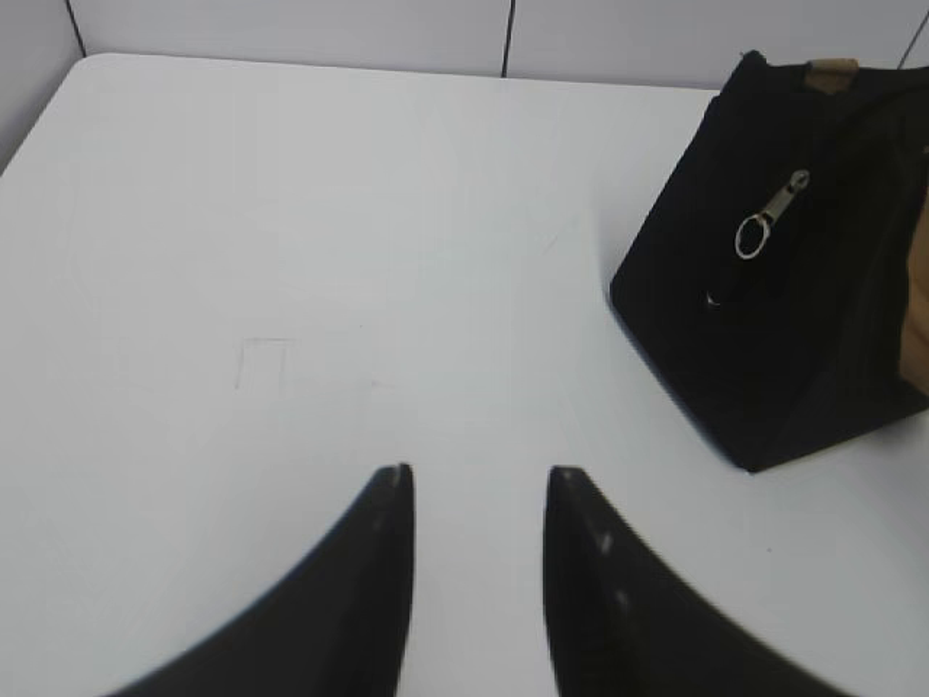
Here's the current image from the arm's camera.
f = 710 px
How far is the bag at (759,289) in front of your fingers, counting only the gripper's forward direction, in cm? About 22.6cm.
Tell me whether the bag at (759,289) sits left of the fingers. No.
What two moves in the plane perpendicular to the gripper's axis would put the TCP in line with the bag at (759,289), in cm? 13.5cm right, 3.0cm down.
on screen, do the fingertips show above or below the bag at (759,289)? Below.
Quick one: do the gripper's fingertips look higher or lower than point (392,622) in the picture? Higher.
